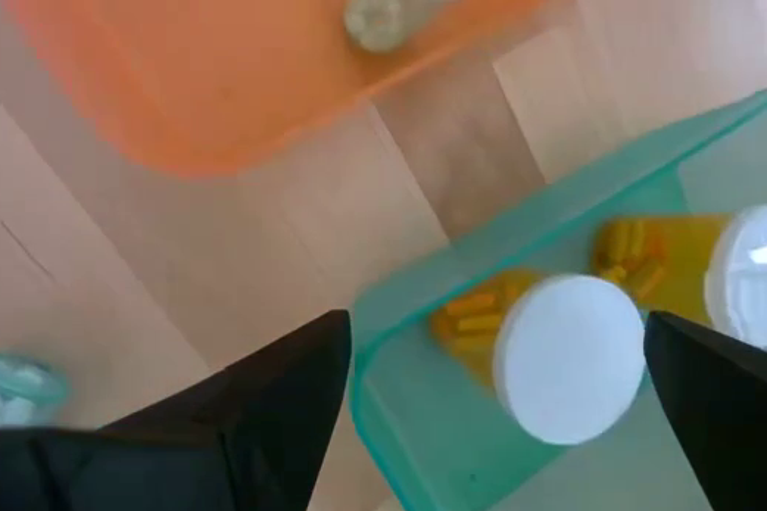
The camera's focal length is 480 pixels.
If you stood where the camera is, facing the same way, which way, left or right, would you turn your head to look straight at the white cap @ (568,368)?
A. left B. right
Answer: B
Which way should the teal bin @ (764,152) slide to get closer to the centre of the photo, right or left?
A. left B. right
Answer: A
